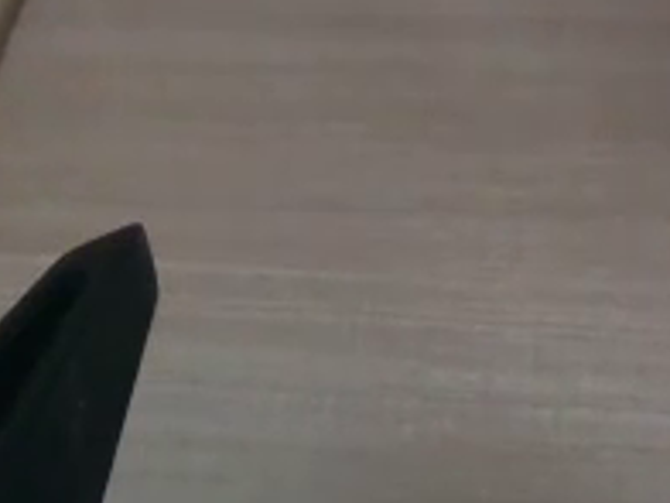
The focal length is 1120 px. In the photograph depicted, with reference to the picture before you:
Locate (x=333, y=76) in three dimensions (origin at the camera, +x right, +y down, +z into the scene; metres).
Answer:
(0.000, -0.078, 0.528)

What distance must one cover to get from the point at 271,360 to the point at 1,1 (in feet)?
0.809

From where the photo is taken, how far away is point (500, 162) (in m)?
0.489

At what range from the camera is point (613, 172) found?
18.94 inches

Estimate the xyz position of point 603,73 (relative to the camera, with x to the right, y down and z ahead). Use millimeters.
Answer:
(123, -80, 516)

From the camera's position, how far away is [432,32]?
54.0 centimetres

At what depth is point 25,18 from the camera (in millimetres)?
567

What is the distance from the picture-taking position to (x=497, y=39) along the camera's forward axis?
53.4cm

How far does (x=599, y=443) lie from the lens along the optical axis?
0.407 meters

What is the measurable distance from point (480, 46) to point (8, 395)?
453 mm

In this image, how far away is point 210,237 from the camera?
1.573ft

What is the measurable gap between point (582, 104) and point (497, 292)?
0.360ft

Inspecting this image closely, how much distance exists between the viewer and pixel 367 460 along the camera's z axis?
41.3cm

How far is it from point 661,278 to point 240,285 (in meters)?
0.169

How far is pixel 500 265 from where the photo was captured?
45.8 centimetres

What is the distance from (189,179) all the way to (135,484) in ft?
0.460

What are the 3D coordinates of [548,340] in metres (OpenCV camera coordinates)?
(0.082, 0.035, 0.434)
